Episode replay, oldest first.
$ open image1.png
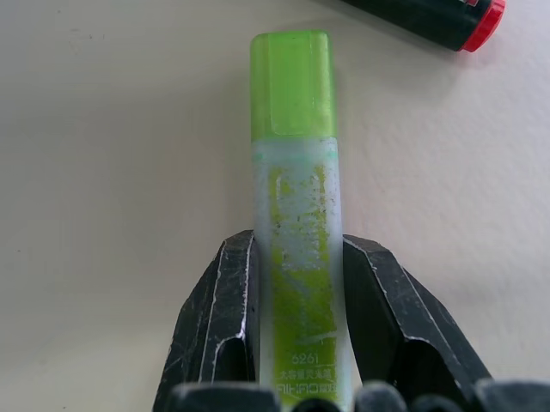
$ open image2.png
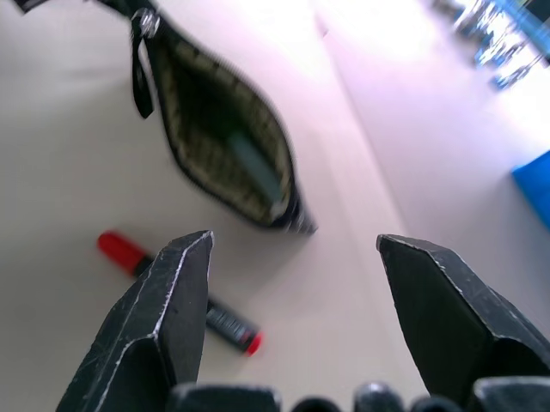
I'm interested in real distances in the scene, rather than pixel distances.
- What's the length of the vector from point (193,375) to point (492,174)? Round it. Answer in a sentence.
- The actual distance between point (193,375) and point (492,174) is close to 39 centimetres.
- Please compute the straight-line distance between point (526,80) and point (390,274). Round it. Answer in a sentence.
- The segment joining point (526,80) and point (390,274) has a length of 52 centimetres.
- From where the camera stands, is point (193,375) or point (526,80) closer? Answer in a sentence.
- Of the two, point (193,375) and point (526,80), the one nearest the camera is point (193,375).
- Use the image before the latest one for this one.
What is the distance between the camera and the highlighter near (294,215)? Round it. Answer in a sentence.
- Looking through the camera, the highlighter near (294,215) is about 9 centimetres away.
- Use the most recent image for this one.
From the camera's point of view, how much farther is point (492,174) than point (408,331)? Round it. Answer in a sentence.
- Subtracting the depth of point (408,331) from that of point (492,174) gives 27 centimetres.
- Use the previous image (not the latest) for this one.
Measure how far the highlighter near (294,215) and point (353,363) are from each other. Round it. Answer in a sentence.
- Measured in 3D, the distance from the highlighter near (294,215) to point (353,363) is 4 centimetres.
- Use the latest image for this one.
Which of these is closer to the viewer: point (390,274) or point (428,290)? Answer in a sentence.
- Checking point (390,274) against point (428,290), the one with less depth is point (428,290).
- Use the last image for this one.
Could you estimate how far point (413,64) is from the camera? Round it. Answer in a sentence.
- The distance between the lens and point (413,64) is 41 centimetres.
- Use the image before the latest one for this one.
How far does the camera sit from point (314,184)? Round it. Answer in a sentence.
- The picture puts point (314,184) at a depth of 9 centimetres.
